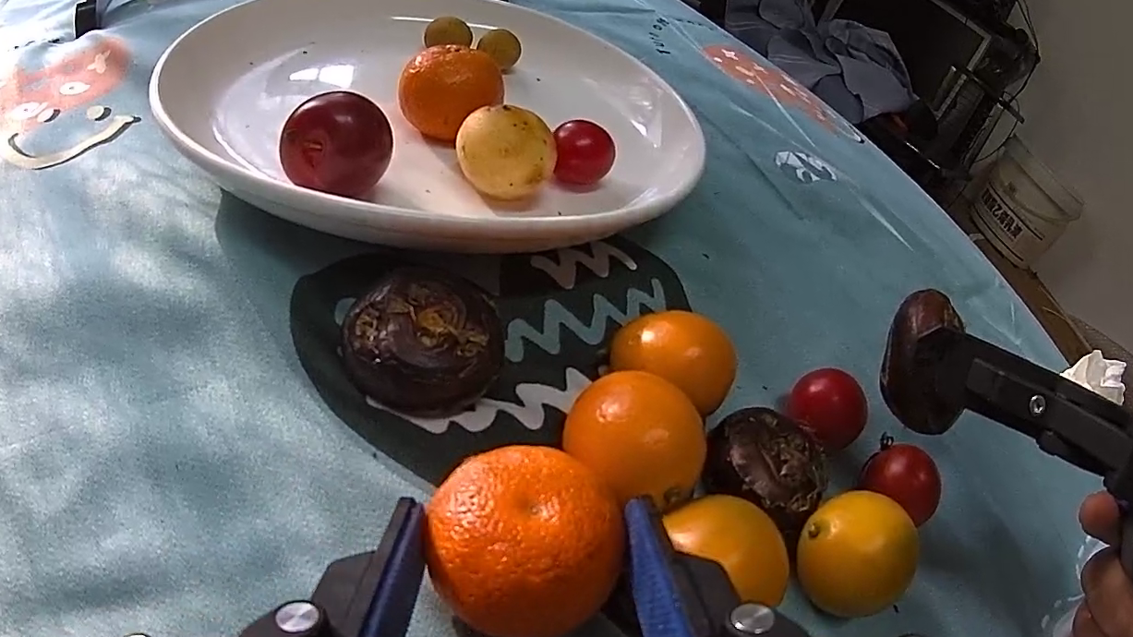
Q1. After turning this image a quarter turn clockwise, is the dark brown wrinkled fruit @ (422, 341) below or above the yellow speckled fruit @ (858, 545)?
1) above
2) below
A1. 1)

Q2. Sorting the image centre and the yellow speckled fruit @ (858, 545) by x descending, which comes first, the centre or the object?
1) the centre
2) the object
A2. 2)

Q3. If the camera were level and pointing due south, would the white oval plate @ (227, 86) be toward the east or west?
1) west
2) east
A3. 2)

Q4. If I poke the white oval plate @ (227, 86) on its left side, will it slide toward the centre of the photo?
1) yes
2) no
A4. 1)

